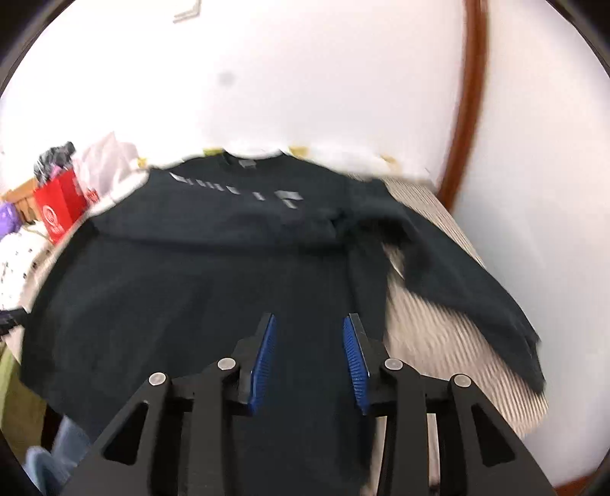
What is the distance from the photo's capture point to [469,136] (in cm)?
52.9

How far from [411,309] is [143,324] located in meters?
0.336

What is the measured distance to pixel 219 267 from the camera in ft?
0.981

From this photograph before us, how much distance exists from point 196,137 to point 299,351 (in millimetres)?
686

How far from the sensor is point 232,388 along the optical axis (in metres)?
0.068

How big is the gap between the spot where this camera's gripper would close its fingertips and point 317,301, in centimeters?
15.3

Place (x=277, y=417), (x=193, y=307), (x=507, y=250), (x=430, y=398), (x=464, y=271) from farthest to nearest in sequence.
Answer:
(x=507, y=250) → (x=464, y=271) → (x=193, y=307) → (x=277, y=417) → (x=430, y=398)

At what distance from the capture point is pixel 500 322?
26.1 centimetres

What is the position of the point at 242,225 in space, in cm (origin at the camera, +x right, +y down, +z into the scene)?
(-9.9, -4.9, 34.8)

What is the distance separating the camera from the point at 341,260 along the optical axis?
33.3 cm

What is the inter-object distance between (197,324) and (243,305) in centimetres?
6.0

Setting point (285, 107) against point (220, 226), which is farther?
point (285, 107)

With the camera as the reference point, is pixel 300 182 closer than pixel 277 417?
No

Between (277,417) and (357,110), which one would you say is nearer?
(277,417)

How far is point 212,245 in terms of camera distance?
0.319 m

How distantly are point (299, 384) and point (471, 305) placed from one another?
10.63 inches

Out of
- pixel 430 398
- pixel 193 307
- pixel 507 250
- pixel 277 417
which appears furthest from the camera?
pixel 507 250

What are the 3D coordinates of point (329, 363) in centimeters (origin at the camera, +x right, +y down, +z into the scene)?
(2.3, 11.0, 22.7)

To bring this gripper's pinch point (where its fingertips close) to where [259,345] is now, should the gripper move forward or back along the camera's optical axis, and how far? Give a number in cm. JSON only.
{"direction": "back", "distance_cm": 4.0}

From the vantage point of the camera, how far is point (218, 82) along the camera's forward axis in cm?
50.1

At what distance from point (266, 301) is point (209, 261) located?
0.102 metres

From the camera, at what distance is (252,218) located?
35.8cm

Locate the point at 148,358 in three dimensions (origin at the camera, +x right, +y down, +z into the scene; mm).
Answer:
(-172, 109, 195)

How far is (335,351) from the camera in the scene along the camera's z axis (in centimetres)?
23.7

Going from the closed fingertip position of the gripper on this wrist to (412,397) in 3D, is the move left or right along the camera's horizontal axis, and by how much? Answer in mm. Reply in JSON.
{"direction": "right", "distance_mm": 32}

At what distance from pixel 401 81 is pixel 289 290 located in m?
0.666

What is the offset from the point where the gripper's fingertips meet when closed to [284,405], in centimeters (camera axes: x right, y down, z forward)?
(-2.4, 10.4, 6.4)
